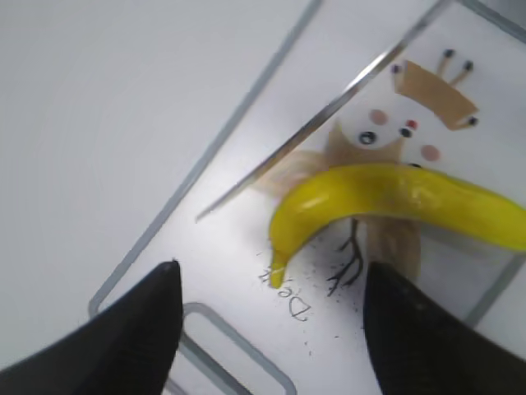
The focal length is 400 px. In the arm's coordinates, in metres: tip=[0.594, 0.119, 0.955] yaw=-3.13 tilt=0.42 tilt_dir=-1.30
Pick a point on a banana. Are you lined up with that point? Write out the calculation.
Banana: pixel (397, 191)
Going straight down, the gripper lands at: (291, 240)
Gap right in the image ≈ 0.065 m
Gap up in the image ≈ 0.032 m
Image right, in the arm's axes = (cos(yaw), sin(yaw)) = (cos(-3.13), sin(-3.13)) = (-1.000, -0.012)
Image up, in the arm's axes = (-sin(yaw), cos(yaw)) = (0.012, -1.000)
Move = gap right * image right + gap up * image up = 0.065 * (-1.000, -0.012) + 0.032 * (0.012, -1.000) = (-0.065, -0.033) m
New position = tip + move = (0.594, 0.119) + (-0.065, -0.033) = (0.529, 0.086) m
Distance to move = sqrt((-0.065)^2 + (-0.033)^2) = 0.073 m
Lined up (within 0.02 m)? 0.073 >= 0.02, so no
